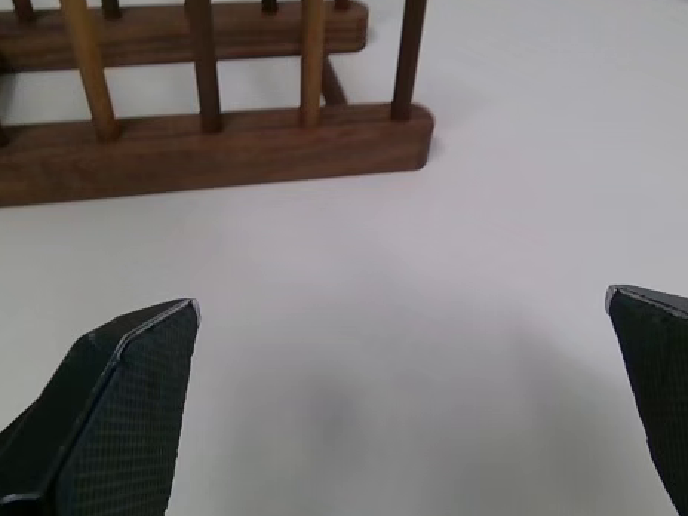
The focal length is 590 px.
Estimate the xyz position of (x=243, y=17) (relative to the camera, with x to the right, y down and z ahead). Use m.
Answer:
(-0.050, -0.120, 0.294)

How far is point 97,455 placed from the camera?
6.4 centimetres

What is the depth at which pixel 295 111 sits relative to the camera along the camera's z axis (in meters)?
0.232

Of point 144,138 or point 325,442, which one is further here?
point 144,138

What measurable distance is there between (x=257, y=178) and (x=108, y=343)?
0.163 m

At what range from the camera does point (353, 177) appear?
24.1cm

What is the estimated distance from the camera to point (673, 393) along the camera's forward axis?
0.267 feet

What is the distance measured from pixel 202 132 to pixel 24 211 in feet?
0.235

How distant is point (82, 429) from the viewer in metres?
0.062

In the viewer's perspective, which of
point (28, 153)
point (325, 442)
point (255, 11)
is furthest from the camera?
point (255, 11)

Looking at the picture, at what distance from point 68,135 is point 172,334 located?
15.7cm

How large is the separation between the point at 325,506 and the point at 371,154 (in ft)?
0.474

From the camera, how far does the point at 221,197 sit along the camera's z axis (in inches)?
8.92

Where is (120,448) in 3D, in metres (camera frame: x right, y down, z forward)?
(-0.027, 0.023, 0.069)

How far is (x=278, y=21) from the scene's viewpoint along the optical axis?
11.65 inches

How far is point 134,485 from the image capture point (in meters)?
0.072

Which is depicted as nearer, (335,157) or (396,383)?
(396,383)

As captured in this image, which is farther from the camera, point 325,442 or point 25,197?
point 25,197

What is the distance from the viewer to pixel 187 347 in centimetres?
9.7

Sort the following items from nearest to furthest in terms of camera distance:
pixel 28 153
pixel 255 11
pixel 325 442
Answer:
pixel 325 442, pixel 28 153, pixel 255 11

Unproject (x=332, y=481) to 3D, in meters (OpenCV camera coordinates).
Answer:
(-0.003, 0.054, 0.140)

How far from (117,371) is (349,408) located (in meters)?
0.091
